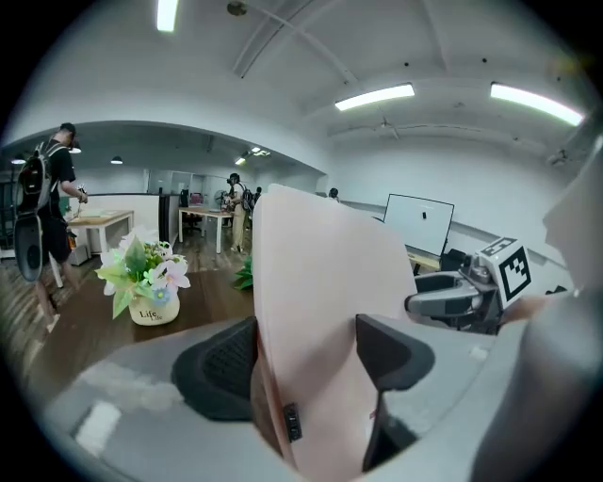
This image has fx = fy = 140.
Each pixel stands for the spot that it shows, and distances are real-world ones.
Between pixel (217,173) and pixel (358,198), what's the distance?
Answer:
Around 5.01 meters.
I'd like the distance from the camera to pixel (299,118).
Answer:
Around 2.47 meters.
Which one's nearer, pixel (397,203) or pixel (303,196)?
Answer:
Pixel (303,196), it seems.
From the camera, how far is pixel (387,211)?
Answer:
2.47 meters.
